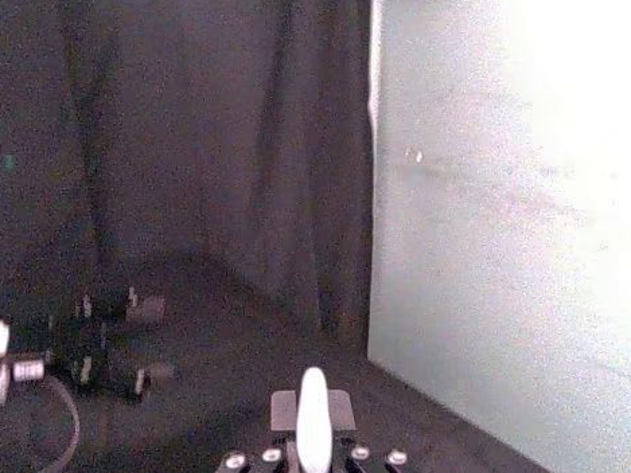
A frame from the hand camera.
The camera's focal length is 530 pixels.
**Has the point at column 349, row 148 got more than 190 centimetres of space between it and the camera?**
No

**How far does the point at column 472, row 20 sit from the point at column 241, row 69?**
36.1 centimetres

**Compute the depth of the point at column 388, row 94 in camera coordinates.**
90.5 centimetres

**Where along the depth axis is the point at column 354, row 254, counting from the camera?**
97.6 centimetres

